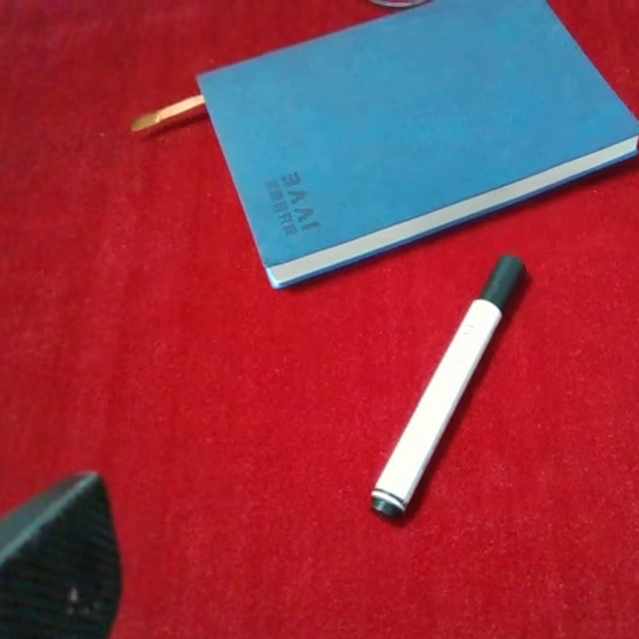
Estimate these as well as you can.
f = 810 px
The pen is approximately 17 mm in width.
